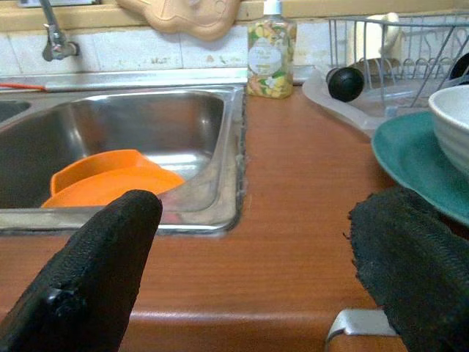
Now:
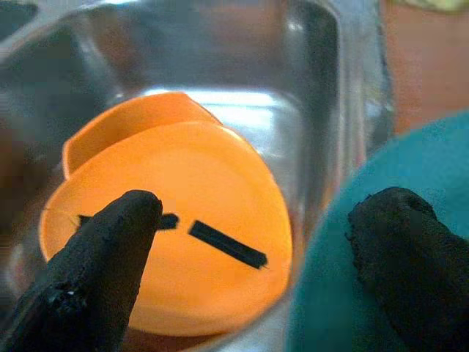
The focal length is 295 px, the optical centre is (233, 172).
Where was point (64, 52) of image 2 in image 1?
[50, 127]
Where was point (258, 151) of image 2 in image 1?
[187, 182]
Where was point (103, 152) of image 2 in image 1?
[80, 181]
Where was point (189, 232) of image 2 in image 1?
hidden
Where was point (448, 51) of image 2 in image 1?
[273, 110]
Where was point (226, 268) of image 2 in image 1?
hidden
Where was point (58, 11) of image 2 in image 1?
[49, 104]
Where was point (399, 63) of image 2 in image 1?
[251, 115]
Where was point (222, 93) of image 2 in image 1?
[161, 154]
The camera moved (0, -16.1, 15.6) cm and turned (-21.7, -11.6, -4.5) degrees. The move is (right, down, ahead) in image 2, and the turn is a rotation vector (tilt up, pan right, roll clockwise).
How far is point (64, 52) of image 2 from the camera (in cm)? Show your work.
In image 1: (50, 127)
Lens distortion: small
Without the rotation = (50, 127) rotated by (21.7, 11.6, 4.5) degrees = (114, -3)
Disparity in y = -3 - 52 = -55 px
Pixels from centre = -3 - 172 = -175 px
Depth = (focal length × move down - pixels from centre × move ahead) / disparity = (295 × (-16.1) - (-175) × 15.6) / (-55) = (-4749.5 - (-2730)) / (-55) = -2019.5 / (-55) = 36.7 cm
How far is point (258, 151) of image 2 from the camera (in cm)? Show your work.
In image 1: (187, 182)
Lens distortion: small
Without the rotation = (187, 182) rotated by (21.7, 11.6, 4.5) degrees = (251, 65)
Disparity in y = 65 - 151 = -86 px
Pixels from centre = 65 - 172 = -107 px
Depth = (focal length × move down - pixels from centre × move ahead) / disparity = (295 × (-16.1) - (-107) × 15.6) / (-86) = (-4749.5 - (-1669.2)) / (-86) = -3080.3 / (-86) = 35.8 cm
